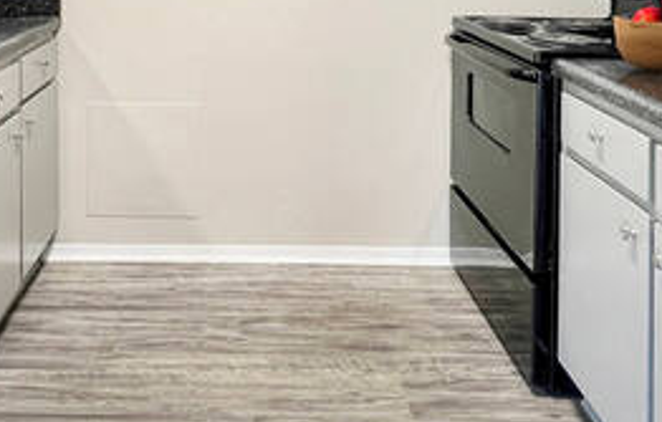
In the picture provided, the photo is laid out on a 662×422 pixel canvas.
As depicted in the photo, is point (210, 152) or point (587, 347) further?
point (210, 152)

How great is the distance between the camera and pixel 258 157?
4328 mm

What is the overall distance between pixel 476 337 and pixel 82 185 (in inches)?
61.6

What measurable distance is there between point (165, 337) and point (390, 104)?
4.21ft

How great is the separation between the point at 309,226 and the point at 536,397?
1453mm

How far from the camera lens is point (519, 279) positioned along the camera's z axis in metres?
3.28

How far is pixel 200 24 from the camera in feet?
13.9

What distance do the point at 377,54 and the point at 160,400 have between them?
1711 millimetres

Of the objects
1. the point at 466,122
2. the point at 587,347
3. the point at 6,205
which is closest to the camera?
the point at 587,347

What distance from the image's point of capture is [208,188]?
14.2 feet

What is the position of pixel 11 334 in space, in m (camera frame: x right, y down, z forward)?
(-0.94, 0.36, 3.50)

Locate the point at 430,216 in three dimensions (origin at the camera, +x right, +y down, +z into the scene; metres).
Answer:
(0.36, 0.01, 4.39)

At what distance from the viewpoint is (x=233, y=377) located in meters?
3.22

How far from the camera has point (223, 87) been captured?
4.27 m

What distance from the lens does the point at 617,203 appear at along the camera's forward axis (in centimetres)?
253

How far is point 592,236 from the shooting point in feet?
8.97

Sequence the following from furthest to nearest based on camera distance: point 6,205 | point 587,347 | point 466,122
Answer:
1. point 466,122
2. point 6,205
3. point 587,347

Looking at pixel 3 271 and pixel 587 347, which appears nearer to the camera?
pixel 587 347

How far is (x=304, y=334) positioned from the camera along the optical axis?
3.59 m

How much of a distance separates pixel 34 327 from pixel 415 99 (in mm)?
1579

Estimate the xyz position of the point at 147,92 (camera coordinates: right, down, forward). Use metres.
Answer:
(-0.66, -0.43, 4.26)

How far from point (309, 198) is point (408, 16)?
742 millimetres

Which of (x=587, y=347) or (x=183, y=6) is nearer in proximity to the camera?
(x=587, y=347)
